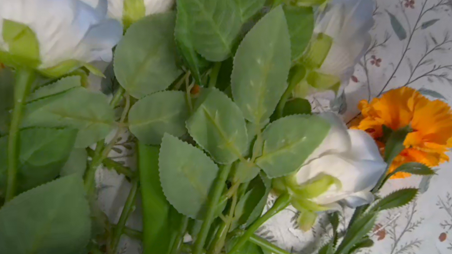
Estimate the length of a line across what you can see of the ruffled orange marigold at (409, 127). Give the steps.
True size ≈ 6.4 cm
Edge pixels: (380, 96), (441, 163)
Apparent size = √((441 - 380)² + (163 - 96)²) = 91 px
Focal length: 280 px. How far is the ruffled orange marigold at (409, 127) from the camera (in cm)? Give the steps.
Depth = focal length × true size / apparent size = 280 × 6.4 / 91 = 19.7 cm
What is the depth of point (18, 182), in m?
0.141
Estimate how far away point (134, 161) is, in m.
0.198
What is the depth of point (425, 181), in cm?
24.2
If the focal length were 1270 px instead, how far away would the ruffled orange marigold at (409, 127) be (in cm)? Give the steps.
Depth = focal length × true size / apparent size = 1270 × 6.4 / 91 = 89.3 cm
